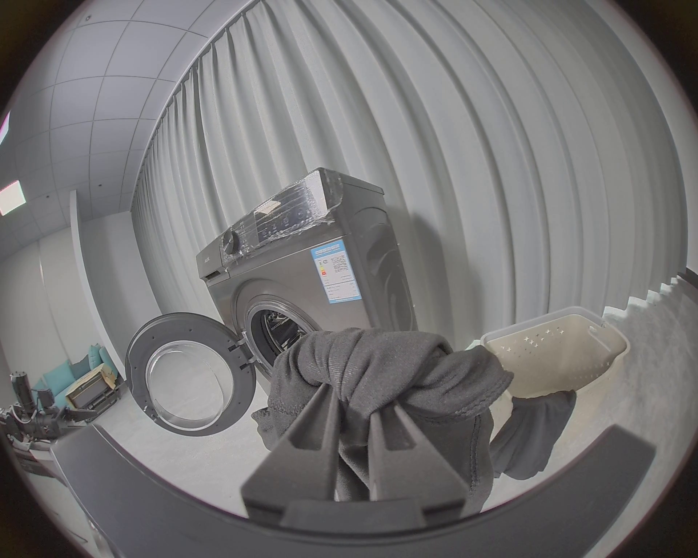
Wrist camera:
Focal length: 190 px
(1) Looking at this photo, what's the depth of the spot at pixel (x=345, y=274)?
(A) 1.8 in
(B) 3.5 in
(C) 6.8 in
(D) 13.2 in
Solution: (D)
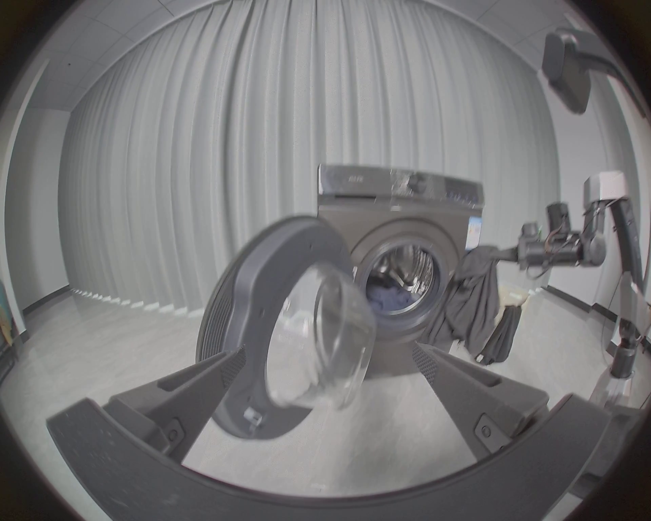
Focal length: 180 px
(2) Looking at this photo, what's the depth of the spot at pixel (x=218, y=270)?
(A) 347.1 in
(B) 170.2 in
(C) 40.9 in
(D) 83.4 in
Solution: (C)
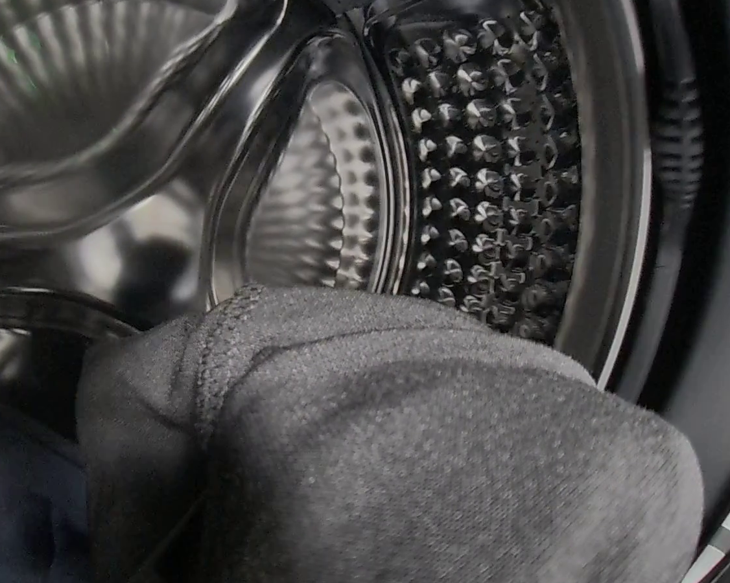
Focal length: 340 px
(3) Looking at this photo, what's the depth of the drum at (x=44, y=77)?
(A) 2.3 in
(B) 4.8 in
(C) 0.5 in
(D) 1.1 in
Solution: (B)
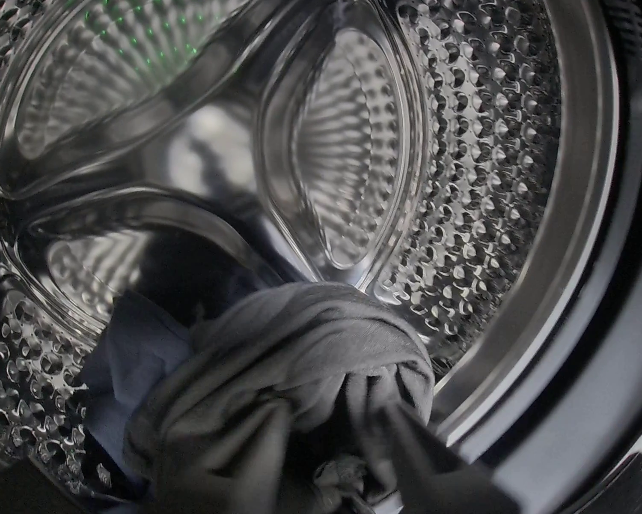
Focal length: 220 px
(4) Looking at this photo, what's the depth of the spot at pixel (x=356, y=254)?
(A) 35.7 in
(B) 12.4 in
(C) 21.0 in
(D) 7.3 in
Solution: (B)
